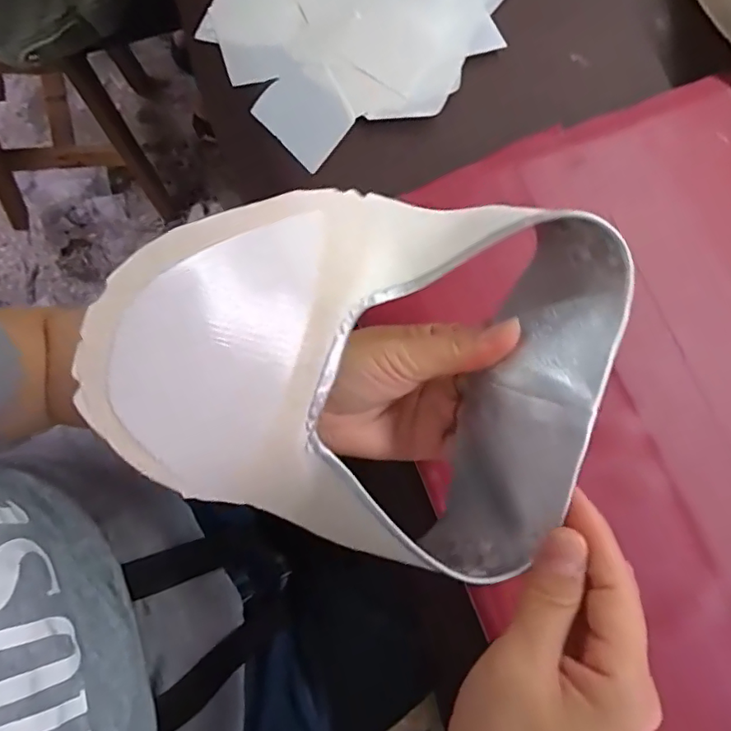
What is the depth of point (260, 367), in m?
0.16
